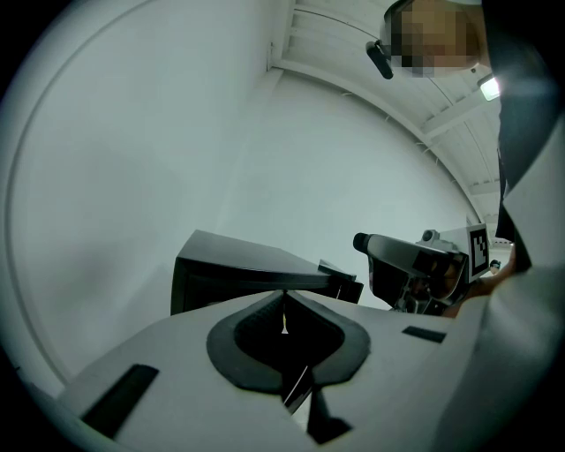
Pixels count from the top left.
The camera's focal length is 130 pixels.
### In this image, which is closer: the surface at (276, 120) or the surface at (394, 161)?
Closer: the surface at (276, 120)

### Quick one: depth of the surface at (339, 237)? No need to be exact.
972 millimetres.

### the surface at (396, 194) vs the surface at (261, 269), which is further away
The surface at (396, 194) is further away.

### Which of these two is further from the camera: the surface at (267, 129), the surface at (230, 262)?
Probably the surface at (267, 129).

